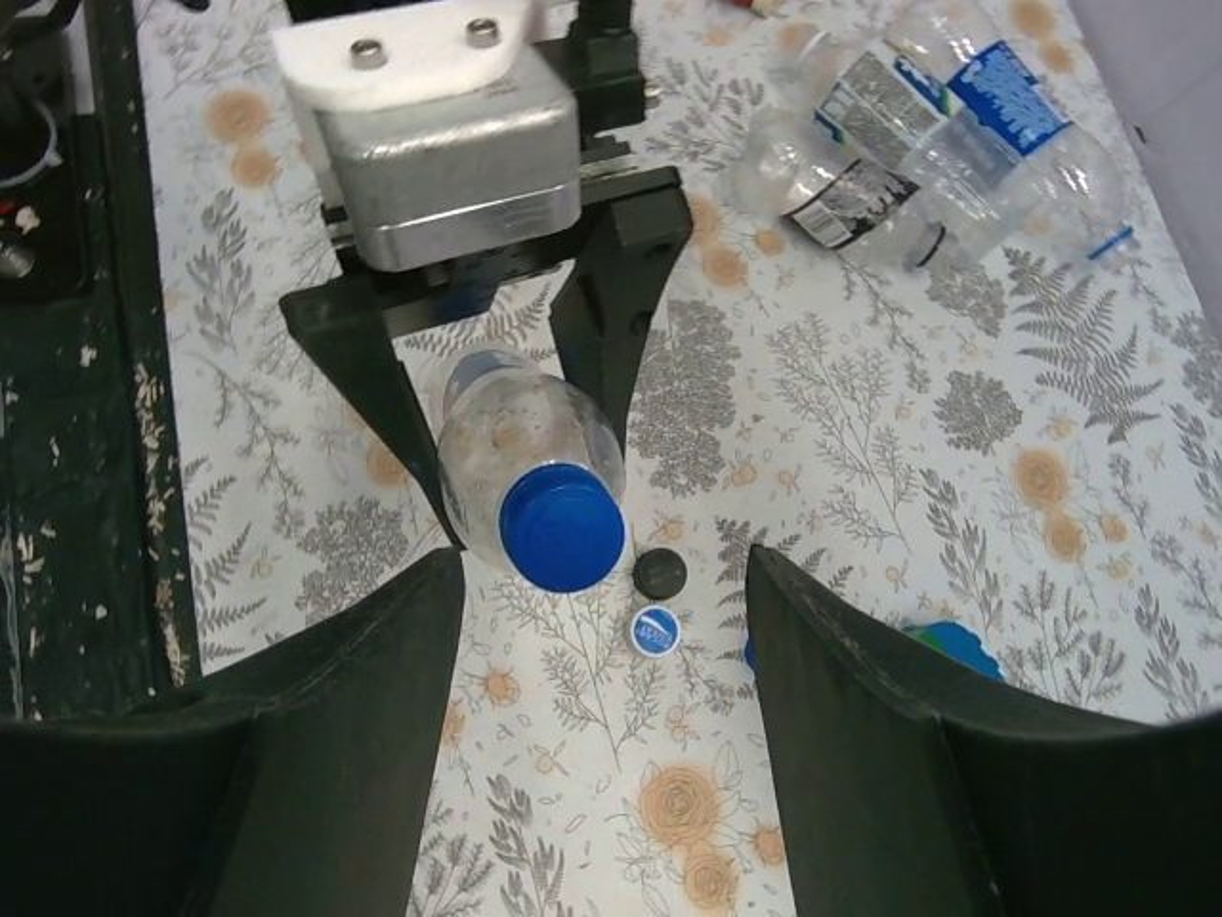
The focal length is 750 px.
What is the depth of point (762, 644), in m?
0.131
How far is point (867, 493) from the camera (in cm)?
47.3
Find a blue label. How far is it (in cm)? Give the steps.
Position in the image: (1003, 94)
Edges: (974, 61), (1044, 142)
Size in the image = √((1044 − 974)² + (142 − 61)²) = 107 px
Actual size ≈ 7.3 cm
Depth = focal length × actual size / size in the image = 750 × 7.3 / 107 = 51.2 cm
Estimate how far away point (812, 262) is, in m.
0.511
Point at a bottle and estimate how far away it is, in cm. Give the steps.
Position in the image: (791, 172)
Edges: (744, 150), (941, 243)
Size in the image = √((941 − 744)² + (243 − 150)²) = 218 px
Actual size ≈ 14.1 cm
Depth = focal length × actual size / size in the image = 750 × 14.1 / 218 = 48.5 cm
